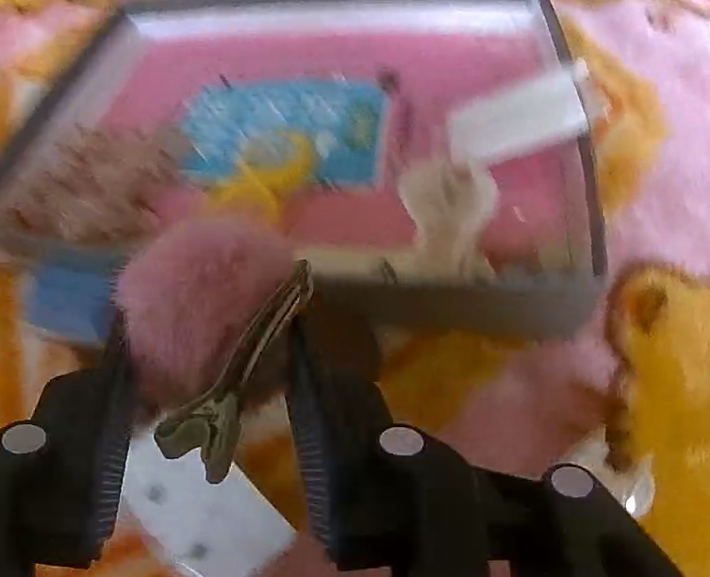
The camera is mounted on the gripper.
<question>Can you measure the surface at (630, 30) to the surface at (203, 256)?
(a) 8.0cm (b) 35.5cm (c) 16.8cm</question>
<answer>b</answer>
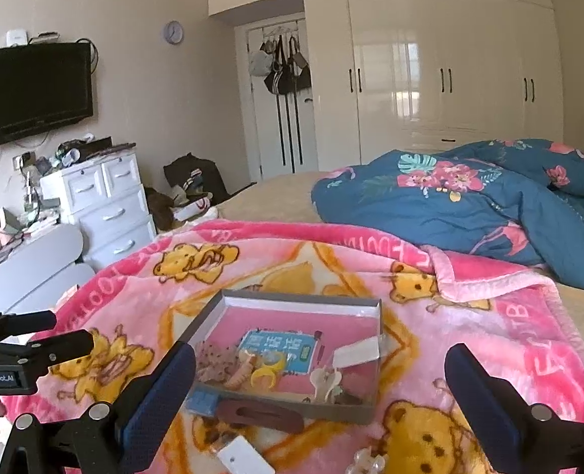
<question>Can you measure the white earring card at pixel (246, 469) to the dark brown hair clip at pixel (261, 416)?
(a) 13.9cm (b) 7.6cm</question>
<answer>b</answer>
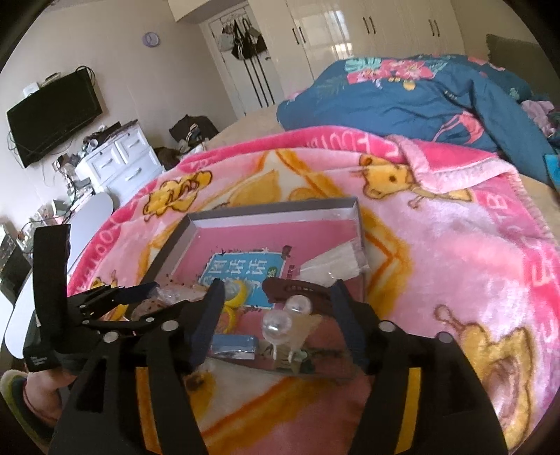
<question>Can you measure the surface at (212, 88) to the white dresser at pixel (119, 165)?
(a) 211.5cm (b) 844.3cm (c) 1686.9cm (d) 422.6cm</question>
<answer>a</answer>
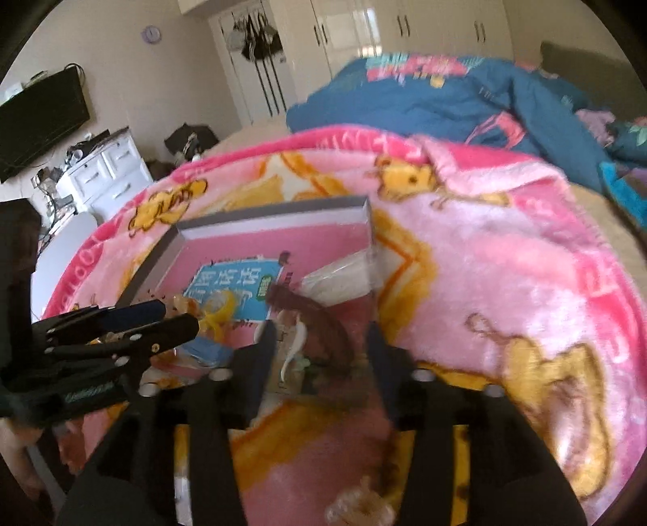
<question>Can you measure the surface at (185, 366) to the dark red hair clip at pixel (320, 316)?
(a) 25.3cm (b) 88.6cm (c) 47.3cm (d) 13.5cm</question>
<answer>d</answer>
